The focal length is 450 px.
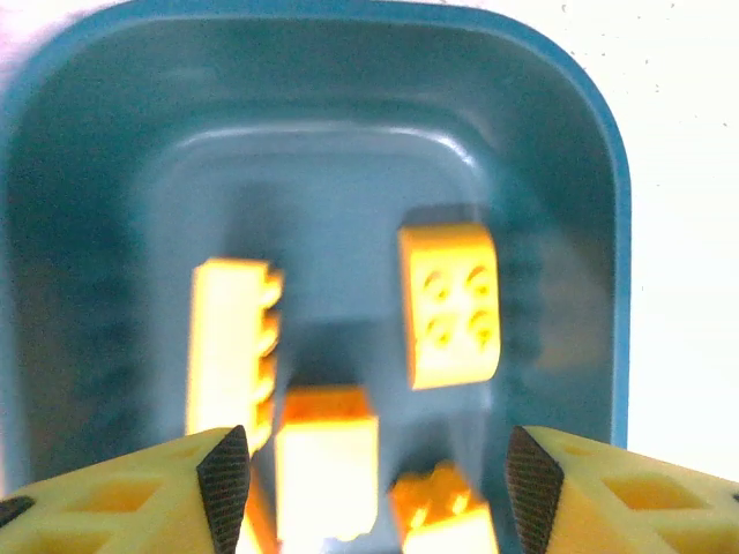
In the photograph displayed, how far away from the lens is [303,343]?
0.587 feet

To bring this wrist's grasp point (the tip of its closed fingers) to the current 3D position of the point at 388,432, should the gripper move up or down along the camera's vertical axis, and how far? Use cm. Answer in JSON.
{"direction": "down", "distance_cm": 2.8}

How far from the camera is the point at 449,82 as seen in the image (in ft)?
0.470

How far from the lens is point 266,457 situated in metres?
0.182

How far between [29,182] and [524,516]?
13.7cm

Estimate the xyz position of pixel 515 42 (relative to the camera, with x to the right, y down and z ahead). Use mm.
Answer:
(37, -62, 116)

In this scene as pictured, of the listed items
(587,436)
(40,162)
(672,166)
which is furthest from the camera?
(672,166)

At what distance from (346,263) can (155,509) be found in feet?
0.410

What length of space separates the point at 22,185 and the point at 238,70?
0.209 ft

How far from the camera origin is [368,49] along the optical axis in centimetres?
12.4

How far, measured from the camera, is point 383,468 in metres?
0.189

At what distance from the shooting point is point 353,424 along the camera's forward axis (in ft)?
0.493

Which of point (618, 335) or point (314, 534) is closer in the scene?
point (618, 335)

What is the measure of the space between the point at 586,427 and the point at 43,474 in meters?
0.160

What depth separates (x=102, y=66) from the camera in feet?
0.365

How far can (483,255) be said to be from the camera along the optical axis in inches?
6.60

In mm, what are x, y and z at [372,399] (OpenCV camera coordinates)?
(0, 49, 185)

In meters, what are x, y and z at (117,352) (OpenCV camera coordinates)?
(-0.088, 0.024, 0.155)

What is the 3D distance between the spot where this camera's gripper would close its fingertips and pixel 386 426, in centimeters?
9.8

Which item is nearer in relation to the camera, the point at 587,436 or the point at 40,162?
the point at 40,162

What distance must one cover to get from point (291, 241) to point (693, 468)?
8.55 inches

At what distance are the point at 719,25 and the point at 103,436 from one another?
29.1 centimetres

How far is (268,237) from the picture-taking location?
172 millimetres

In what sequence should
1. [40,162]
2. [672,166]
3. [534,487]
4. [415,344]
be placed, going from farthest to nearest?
[672,166] > [415,344] > [40,162] > [534,487]

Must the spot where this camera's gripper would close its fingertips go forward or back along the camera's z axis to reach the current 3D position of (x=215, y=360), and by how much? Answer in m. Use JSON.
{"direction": "forward", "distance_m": 0.049}

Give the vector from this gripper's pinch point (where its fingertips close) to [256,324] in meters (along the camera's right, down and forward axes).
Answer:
(-0.038, -0.021, 0.051)

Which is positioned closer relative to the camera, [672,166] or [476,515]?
[476,515]
